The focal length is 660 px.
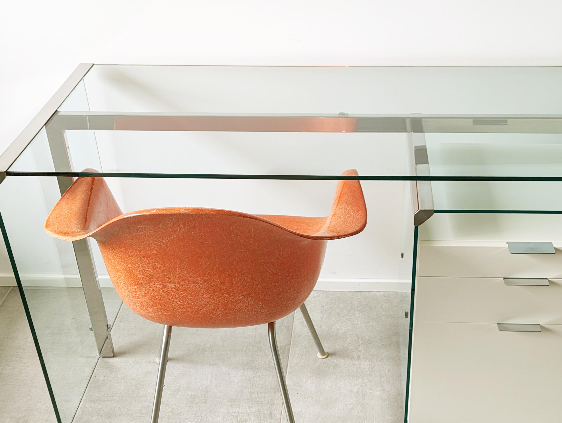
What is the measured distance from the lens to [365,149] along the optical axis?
1.35 m

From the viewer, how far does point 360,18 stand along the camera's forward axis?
1.66 meters

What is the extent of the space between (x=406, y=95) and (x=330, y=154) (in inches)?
12.4

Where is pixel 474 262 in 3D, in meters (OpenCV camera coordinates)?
(0.38, 0.10, 1.29)

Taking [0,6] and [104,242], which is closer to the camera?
[104,242]

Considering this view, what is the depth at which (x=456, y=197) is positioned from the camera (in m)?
1.35

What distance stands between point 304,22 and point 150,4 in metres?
0.38

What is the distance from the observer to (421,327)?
54.3 inches

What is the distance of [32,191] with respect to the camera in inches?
57.8

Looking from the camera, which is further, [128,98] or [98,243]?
[128,98]

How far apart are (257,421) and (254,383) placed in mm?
133

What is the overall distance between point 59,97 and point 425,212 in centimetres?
90

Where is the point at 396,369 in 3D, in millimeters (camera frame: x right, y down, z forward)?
(313, 430, 1773)

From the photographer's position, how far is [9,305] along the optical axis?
212 cm

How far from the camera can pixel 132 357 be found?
74.0 inches

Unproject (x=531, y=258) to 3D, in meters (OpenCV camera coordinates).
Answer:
(0.49, 0.09, 1.27)

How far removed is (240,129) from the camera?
4.81 feet

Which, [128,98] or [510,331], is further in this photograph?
[128,98]

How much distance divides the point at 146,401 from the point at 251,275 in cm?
68

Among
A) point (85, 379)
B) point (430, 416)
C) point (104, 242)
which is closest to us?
point (104, 242)

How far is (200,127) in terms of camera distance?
1.49 metres

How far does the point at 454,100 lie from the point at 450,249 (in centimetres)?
40

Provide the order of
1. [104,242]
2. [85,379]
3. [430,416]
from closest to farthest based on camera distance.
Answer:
[104,242] < [430,416] < [85,379]
